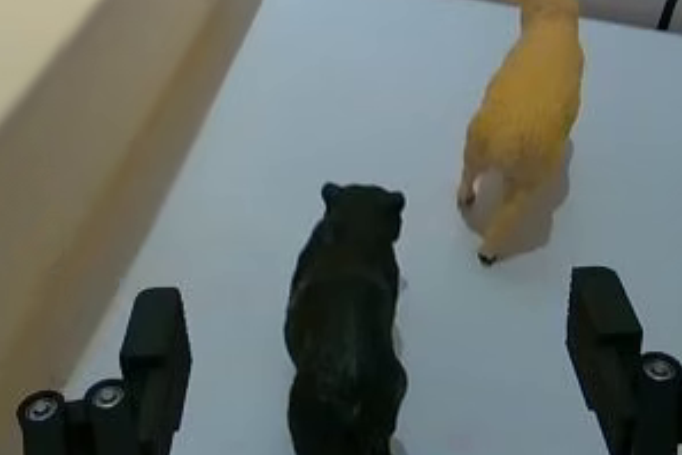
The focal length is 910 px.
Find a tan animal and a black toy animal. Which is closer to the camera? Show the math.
Tan animal: pixel (520, 129), depth ≈ 26.0 cm
Black toy animal: pixel (350, 382), depth ≈ 20.0 cm
Depths: 20.0 < 26.0
Closer: black toy animal
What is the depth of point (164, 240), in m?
0.290
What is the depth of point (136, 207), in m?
0.298
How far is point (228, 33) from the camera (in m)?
0.368
